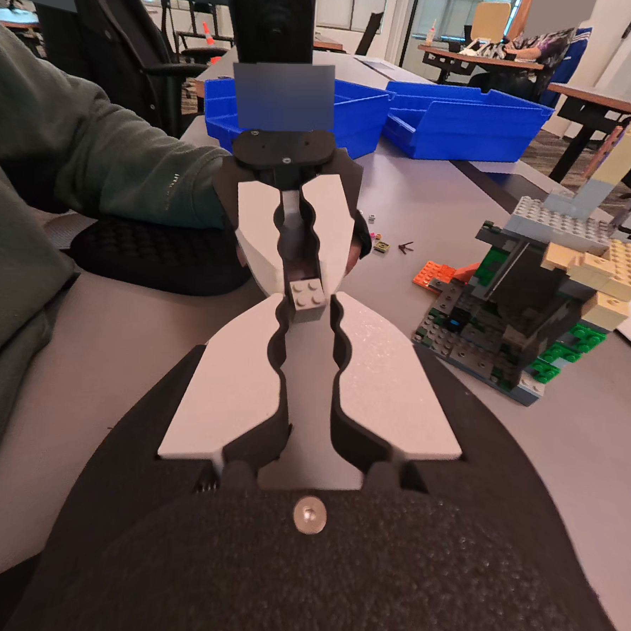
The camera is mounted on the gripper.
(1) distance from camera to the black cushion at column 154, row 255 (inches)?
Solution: Estimated at 10.5 inches.
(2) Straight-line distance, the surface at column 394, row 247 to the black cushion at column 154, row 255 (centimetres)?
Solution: Roughly 26.9 centimetres in a straight line.
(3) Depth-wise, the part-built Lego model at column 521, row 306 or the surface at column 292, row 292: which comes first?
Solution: The surface at column 292, row 292 is closest.
